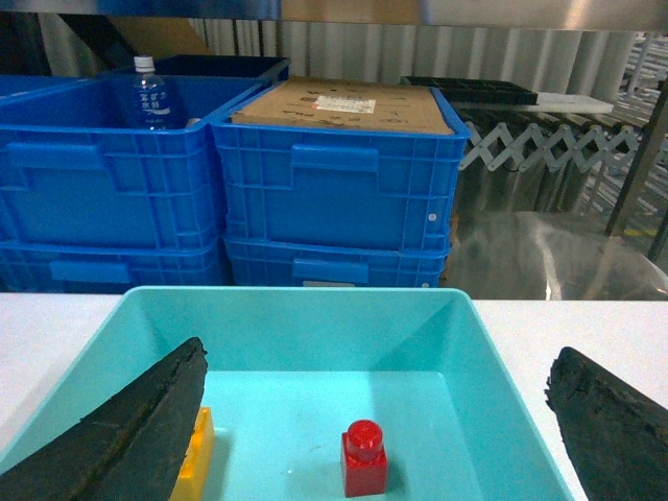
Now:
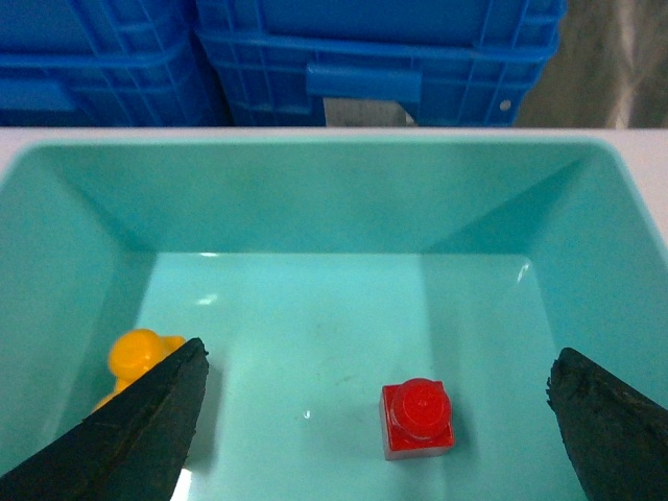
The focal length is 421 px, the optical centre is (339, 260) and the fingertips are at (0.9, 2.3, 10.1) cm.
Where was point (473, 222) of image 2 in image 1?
[399, 346]
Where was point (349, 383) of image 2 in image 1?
[319, 450]
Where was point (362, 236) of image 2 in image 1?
[329, 356]
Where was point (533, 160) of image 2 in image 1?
[426, 302]
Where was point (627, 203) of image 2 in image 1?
[478, 330]
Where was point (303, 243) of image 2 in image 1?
[288, 362]
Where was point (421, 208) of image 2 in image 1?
[365, 335]
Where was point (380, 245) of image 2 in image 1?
[341, 363]
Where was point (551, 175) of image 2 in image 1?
[437, 313]
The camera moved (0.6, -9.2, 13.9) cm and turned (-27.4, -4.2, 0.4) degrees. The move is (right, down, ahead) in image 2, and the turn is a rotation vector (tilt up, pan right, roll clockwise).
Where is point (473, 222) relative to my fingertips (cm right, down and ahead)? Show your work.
Same point in image 1: (399, 346)
Lens distortion: small
Without the rotation = (399, 346) rotated by (27.4, 4.2, -0.4) degrees = (433, 140)
Disparity in y = 140 - 222 = -82 px
Pixels from centre = 140 - 260 = -120 px
Depth = (focal length * move down - pixels from centre * move ahead) / disparity = (421 * (-9.2) - (-120) * 13.9) / (-82) = (-3873.2 - (-1668)) / (-82) = -2205.2 / (-82) = 26.9 cm
Right of the camera = (x - centre x) * depth / focal length = (473 - 339) * 26.9 / 421 = 8.6 cm
Down from the camera = (y - centre y) * depth / focal length = (222 - 260) * 26.9 / 421 = -2.4 cm
From the fingertips = (right, down, depth) - fingertips = (8.6, -2.4, 26.9) - (0.9, 2.3, 10.1) = (7.7, -4.7, 16.8) cm
If I closed now, would that point be between the fingertips? no
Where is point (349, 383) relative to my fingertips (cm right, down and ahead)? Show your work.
Same point in image 1: (319, 450)
Lens distortion: small
Without the rotation = (319, 450) rotated by (27.4, 4.2, -0.4) degrees = (351, 237)
Disparity in y = 237 - 383 = -146 px
Pixels from centre = 237 - 260 = -23 px
Depth = (focal length * move down - pixels from centre * move ahead) / disparity = (421 * (-9.2) - (-23) * 13.9) / (-146) = (-3873.2 - (-319.7)) / (-146) = -3553.5 / (-146) = 24.3 cm
Right of the camera = (x - centre x) * depth / focal length = (349 - 339) * 24.3 / 421 = 0.6 cm
Down from the camera = (y - centre y) * depth / focal length = (383 - 260) * 24.3 / 421 = 7.1 cm
From the fingertips = (right, down, depth) - fingertips = (0.6, 7.1, 24.3) - (0.9, 2.3, 10.1) = (-0.3, 4.8, 14.2) cm
If I closed now, would that point be between the fingertips? no
